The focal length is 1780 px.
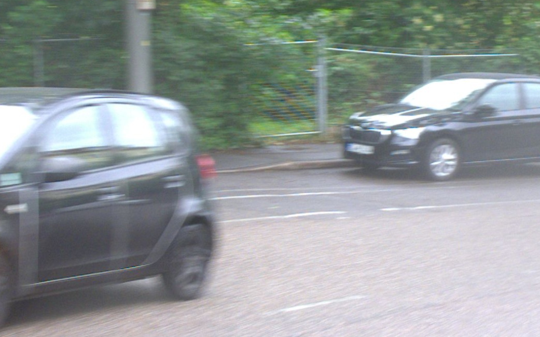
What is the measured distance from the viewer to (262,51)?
27.2 metres

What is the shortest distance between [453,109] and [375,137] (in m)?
1.19

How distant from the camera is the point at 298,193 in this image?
22063mm

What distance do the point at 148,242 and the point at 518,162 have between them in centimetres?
1536

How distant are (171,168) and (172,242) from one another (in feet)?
1.73

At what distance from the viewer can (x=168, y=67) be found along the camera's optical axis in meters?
26.7

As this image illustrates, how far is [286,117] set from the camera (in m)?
30.6

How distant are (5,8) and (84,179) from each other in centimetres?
1623

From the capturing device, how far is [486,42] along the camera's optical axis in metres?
32.1

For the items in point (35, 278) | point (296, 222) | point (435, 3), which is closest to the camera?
point (35, 278)

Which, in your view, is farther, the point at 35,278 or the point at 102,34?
the point at 102,34

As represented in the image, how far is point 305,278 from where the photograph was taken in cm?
1471

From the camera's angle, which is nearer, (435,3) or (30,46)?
(30,46)

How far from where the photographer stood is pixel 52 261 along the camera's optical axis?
38.1 ft

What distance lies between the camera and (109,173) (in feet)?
38.7

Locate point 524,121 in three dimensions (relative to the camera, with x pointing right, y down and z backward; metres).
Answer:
(3.69, -0.68, -25.83)

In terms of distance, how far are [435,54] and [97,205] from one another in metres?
20.5

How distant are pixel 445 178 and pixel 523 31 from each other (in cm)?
760

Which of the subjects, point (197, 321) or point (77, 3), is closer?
point (197, 321)

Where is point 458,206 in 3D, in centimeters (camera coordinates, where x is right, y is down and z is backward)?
(226, 45, -2139)

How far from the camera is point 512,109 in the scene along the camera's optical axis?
84.1 feet

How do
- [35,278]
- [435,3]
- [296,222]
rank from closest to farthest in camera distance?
[35,278] < [296,222] < [435,3]

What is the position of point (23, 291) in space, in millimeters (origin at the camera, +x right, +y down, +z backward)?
(-1571, 780, -11298)
